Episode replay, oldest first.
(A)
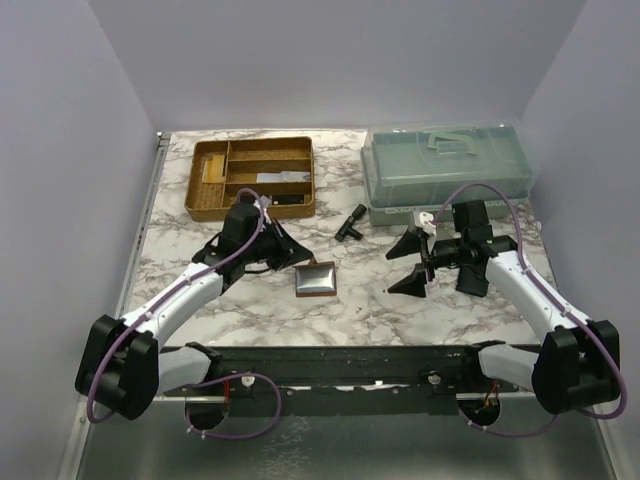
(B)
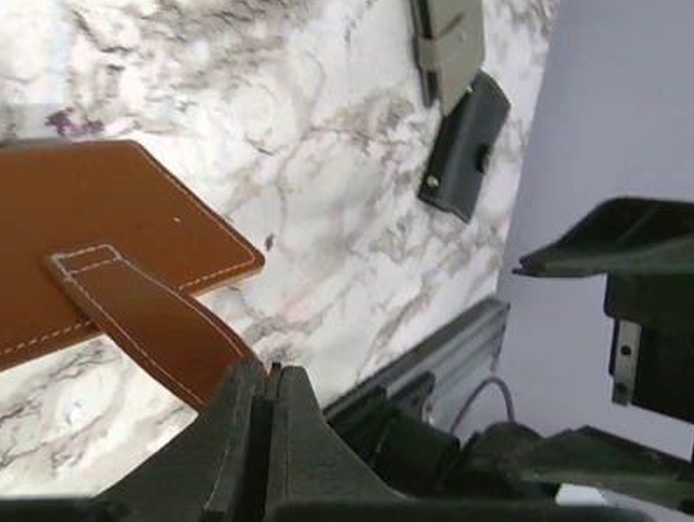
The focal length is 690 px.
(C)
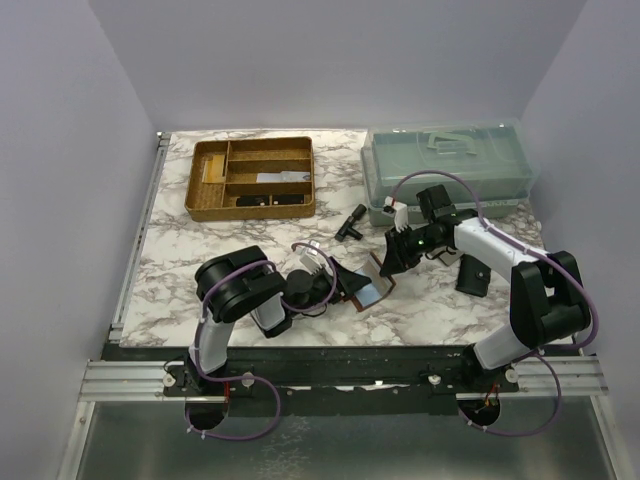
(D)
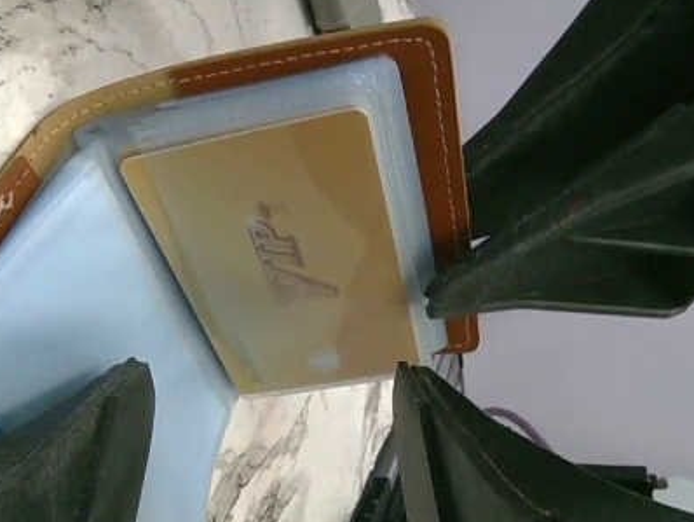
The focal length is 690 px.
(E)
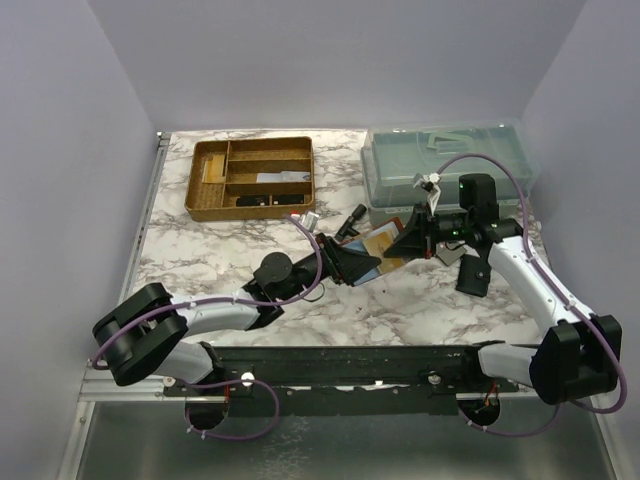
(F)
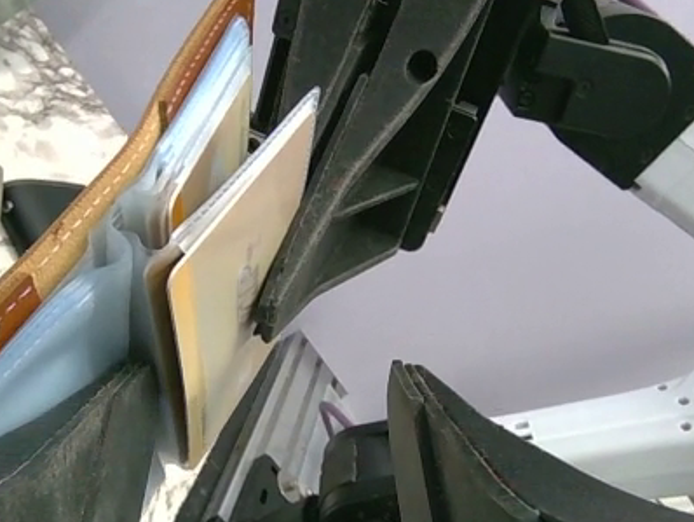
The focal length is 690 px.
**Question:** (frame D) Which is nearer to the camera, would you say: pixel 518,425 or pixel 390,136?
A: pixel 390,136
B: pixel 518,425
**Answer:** A: pixel 390,136

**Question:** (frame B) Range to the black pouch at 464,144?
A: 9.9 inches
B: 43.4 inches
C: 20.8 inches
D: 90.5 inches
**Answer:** C: 20.8 inches

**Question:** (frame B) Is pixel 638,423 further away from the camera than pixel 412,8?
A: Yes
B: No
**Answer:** A: Yes

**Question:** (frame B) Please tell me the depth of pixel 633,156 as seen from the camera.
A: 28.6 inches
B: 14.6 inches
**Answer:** A: 28.6 inches

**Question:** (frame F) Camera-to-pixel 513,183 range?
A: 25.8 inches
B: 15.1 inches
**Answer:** A: 25.8 inches

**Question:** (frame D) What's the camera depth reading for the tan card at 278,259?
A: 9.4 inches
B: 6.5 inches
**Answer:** B: 6.5 inches

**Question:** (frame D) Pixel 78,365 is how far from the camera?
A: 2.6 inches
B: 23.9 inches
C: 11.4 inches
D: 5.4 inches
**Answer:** D: 5.4 inches

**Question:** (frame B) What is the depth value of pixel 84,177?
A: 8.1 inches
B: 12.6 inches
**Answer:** A: 8.1 inches

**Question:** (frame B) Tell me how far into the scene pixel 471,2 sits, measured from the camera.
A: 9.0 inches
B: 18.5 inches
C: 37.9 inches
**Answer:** B: 18.5 inches

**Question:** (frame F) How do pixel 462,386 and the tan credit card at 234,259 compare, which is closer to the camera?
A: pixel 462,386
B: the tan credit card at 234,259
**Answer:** B: the tan credit card at 234,259

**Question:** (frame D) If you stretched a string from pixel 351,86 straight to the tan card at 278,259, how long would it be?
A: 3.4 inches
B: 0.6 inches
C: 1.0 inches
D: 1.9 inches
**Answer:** D: 1.9 inches

